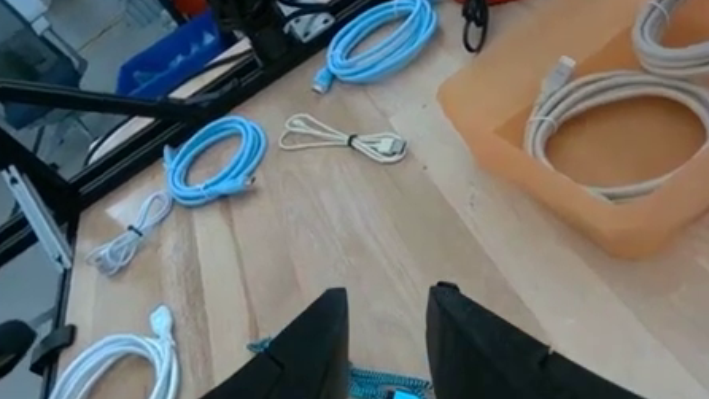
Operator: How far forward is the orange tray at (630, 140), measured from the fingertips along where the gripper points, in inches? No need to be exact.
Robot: 11 in
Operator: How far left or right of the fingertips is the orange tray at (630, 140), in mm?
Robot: right 200 mm
